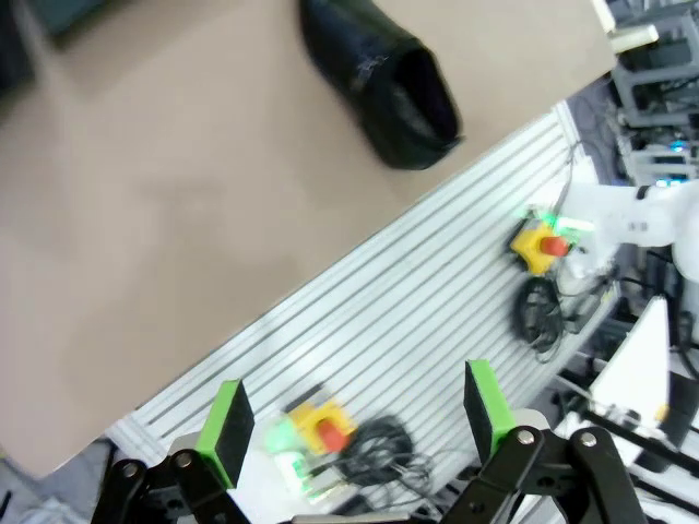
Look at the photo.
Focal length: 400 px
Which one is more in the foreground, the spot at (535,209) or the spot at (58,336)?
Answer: The spot at (58,336)
